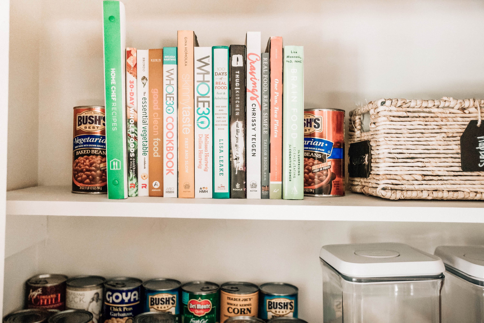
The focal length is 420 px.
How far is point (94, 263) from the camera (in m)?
0.77
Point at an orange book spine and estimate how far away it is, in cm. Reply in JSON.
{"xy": [186, 115], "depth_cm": 62.4}
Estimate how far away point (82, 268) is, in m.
0.78
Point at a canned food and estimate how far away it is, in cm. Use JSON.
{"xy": [324, 152], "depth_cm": 64.3}
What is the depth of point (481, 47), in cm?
75.4
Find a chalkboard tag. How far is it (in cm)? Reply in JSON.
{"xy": [359, 159], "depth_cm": 67.4}
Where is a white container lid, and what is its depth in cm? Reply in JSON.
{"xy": [380, 260], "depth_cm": 59.3}
